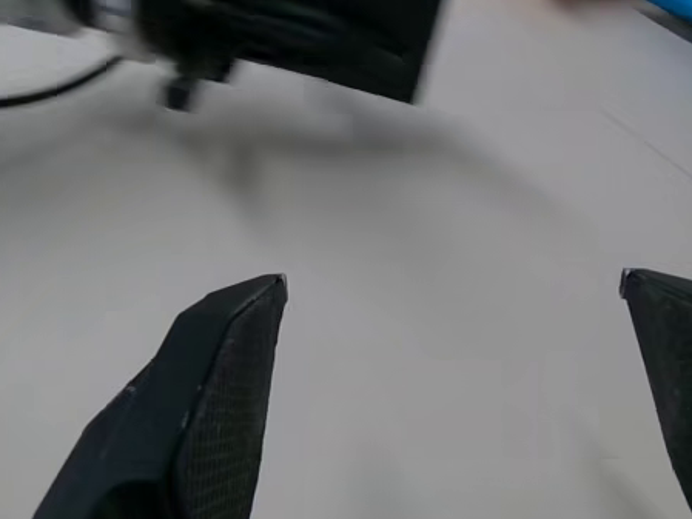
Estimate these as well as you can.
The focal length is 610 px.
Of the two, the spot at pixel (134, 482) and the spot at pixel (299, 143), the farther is the spot at pixel (299, 143).
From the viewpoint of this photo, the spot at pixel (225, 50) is 25.4 centimetres away.
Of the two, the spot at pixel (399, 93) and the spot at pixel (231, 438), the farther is the spot at pixel (399, 93).
